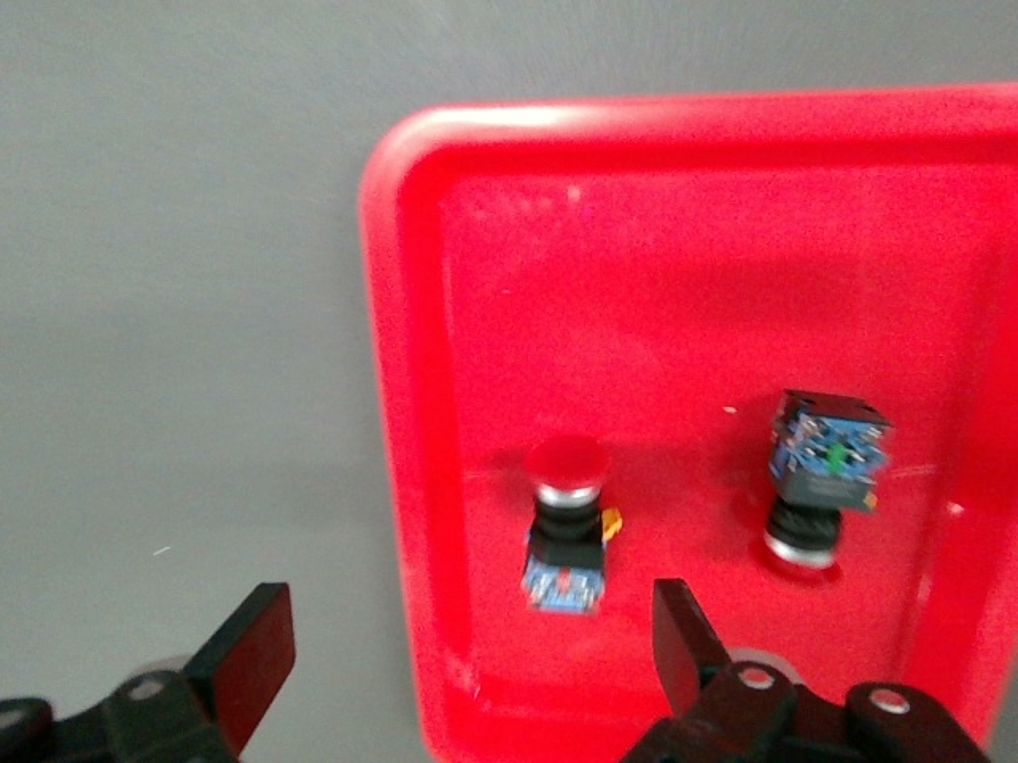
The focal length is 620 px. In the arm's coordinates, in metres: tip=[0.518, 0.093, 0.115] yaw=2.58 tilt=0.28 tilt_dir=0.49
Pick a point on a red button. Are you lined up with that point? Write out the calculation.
Red button: at (567, 461)
Where the gripper would land: (529, 436)
Error right in the picture ≈ 0.017 m
Error up in the picture ≈ -0.007 m
Picture right, in the arm's axes = (cos(yaw), sin(yaw)) = (cos(2.58), sin(2.58)) = (-0.846, 0.533)
Picture up, in the arm's axes = (-sin(yaw), cos(yaw)) = (-0.533, -0.846)
Move = error right × picture right + error up × picture up = 0.017 × (-0.846, 0.533) + (-0.007) × (-0.533, -0.846) = (-0.011, 0.015) m
Goal = tip + move = (0.518, 0.093) + (-0.011, 0.015) = (0.507, 0.108) m
Length of the move = √((-0.011)² + 0.015²) = 0.019 m
Lined up (within 0.02 m)? 0.019 < 0.02, so yes
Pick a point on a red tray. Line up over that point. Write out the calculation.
Red tray: at (616, 271)
Where the gripper would land: (529, 436)
Error right in the picture ≈ 0.037 m
Error up in the picture ≈ 0.075 m
Picture right, in the arm's axes = (cos(yaw), sin(yaw)) = (cos(2.58), sin(2.58)) = (-0.846, 0.533)
Picture up, in the arm's axes = (-sin(yaw), cos(yaw)) = (-0.533, -0.846)
Move = error right × picture right + error up × picture up = 0.037 × (-0.846, 0.533) + 0.075 × (-0.533, -0.846) = (-0.071, -0.044) m
Goal = tip + move = (0.518, 0.093) + (-0.071, -0.044) = (0.447, 0.049) m
Length of the move = √((-0.071)² + (-0.044)²) = 0.084 m
Lined up before the move (within 0.02 m)? 0.084 ≥ 0.02, so no
